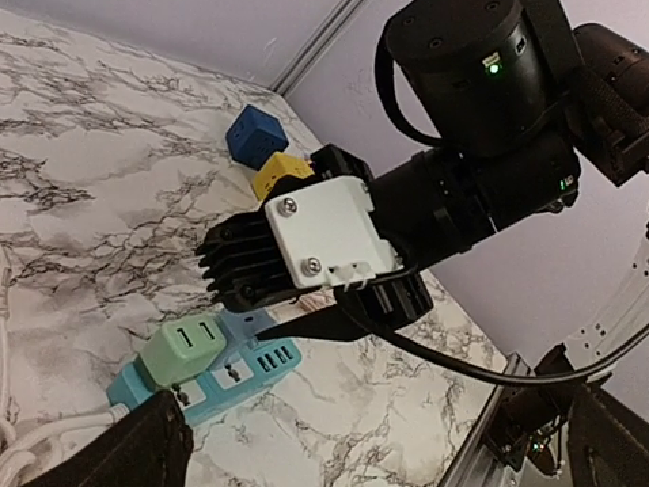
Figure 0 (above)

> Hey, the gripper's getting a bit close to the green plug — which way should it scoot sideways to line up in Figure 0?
Left
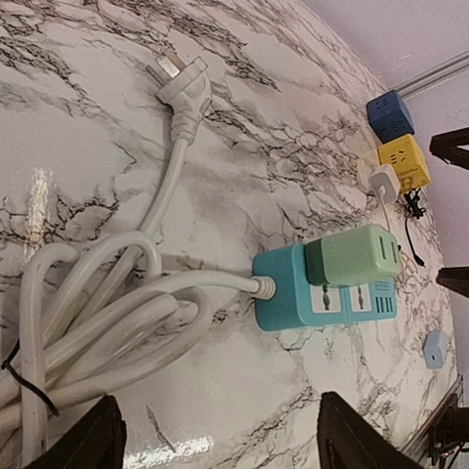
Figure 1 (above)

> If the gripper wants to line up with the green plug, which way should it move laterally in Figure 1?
Right
